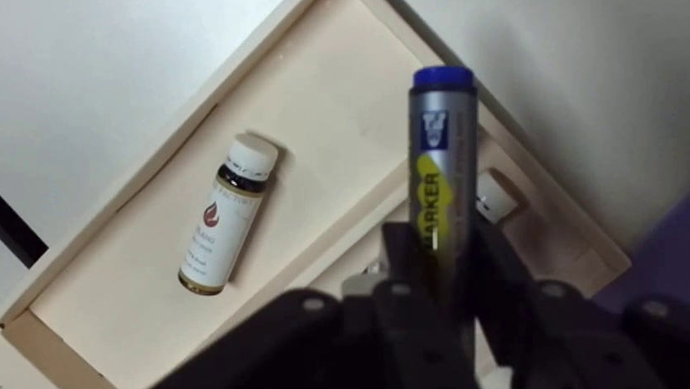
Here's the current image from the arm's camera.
Question: How far does the point at [246, 214] lie from the point of view of this shot? Tell me briefly.
Answer: From the viewpoint of this photo, the point at [246, 214] is 282mm away.

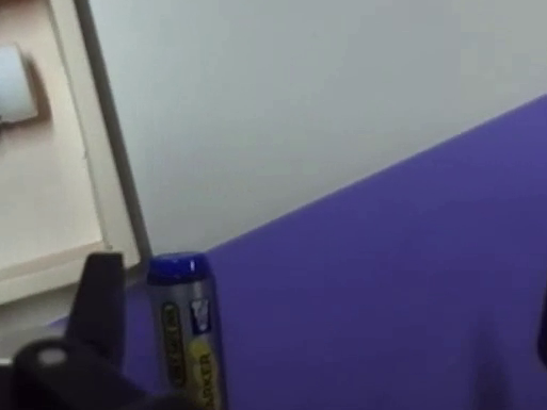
Question: How far does the point at [360, 357] lie from the point of view of this shot? Tell me briefly.
Answer: From the viewpoint of this photo, the point at [360, 357] is 255mm away.

